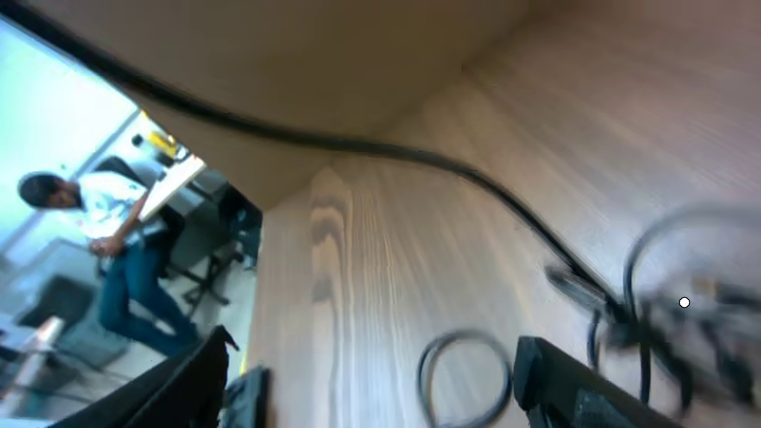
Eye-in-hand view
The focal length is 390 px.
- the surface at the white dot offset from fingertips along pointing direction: 6.8 inches
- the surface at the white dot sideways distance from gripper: 9.4 inches to the right
